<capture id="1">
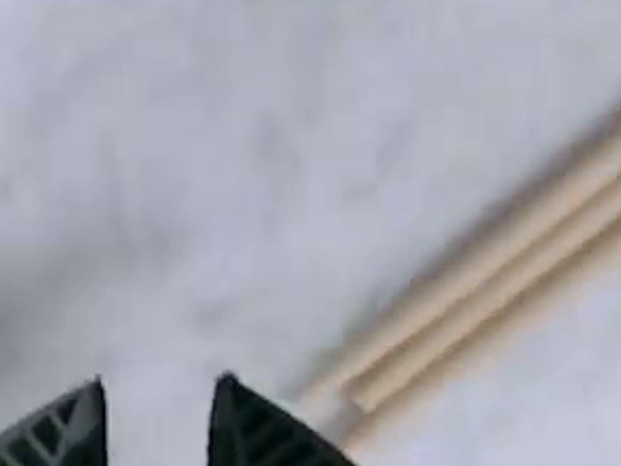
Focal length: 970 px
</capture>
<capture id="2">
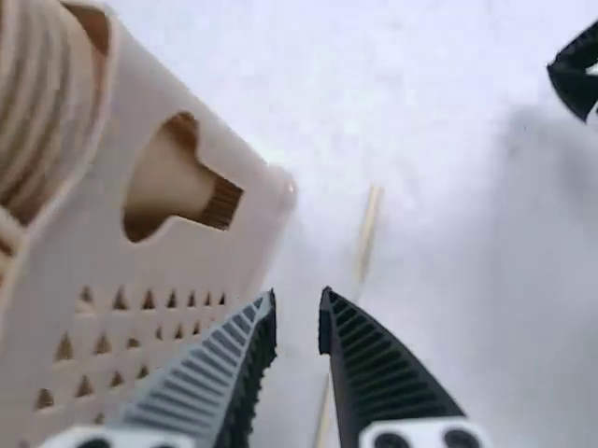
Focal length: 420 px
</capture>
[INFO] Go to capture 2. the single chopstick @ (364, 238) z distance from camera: 239 millimeters
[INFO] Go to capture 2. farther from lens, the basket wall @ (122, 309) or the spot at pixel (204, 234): the spot at pixel (204, 234)
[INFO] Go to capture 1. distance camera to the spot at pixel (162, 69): 151 millimeters
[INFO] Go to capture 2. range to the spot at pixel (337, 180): 249 millimeters
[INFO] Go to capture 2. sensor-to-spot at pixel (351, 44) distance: 262 millimeters
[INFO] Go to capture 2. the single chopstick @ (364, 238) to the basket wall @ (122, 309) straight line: 138 millimeters
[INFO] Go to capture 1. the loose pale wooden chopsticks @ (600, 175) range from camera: 161 millimeters
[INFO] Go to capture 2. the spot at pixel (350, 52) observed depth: 261 millimeters
